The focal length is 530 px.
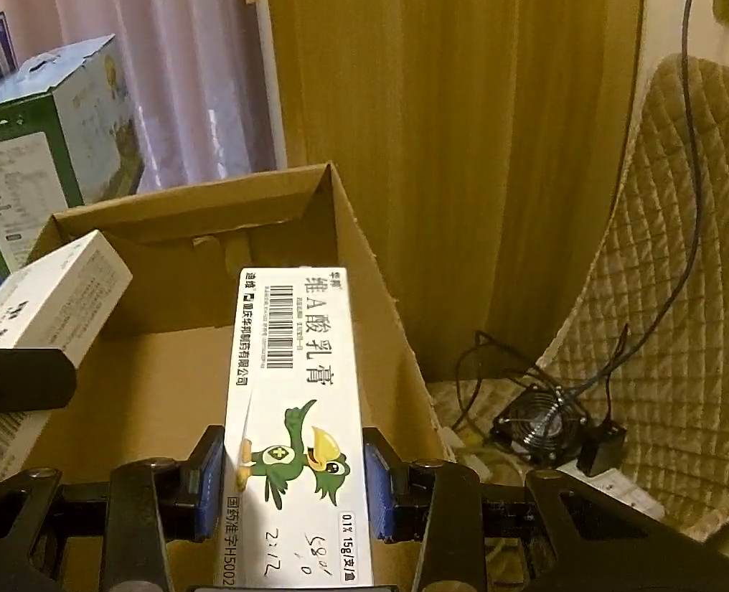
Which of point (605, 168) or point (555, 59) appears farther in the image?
point (605, 168)

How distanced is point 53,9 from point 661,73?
1.417m

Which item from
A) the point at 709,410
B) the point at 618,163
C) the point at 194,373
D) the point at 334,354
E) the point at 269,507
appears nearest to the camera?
the point at 269,507

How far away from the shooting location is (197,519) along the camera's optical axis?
0.090 metres

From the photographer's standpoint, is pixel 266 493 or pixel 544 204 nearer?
pixel 266 493

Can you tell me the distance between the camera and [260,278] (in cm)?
17.2

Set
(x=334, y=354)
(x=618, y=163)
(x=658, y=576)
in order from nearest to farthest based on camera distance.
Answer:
(x=658, y=576), (x=334, y=354), (x=618, y=163)

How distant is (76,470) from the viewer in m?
0.311

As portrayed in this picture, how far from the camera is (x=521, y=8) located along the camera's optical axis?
0.583 m

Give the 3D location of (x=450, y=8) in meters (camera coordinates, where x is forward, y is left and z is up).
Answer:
(0.572, -0.112, 0.340)

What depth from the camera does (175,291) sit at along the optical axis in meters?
0.405

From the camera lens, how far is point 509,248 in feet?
2.636

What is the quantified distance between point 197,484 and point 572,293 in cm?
88.7

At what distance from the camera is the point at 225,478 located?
11.8cm

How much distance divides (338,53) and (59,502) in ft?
1.965

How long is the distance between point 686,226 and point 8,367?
647 mm

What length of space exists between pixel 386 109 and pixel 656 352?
1.473 ft

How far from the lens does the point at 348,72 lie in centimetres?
59.9

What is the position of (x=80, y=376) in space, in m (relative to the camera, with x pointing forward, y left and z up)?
(0.354, 0.208, -0.059)

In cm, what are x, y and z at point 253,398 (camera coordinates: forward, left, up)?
(13.6, 2.9, -2.7)

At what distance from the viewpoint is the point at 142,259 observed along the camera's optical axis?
1.251 ft

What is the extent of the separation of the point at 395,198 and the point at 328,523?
2.064 feet
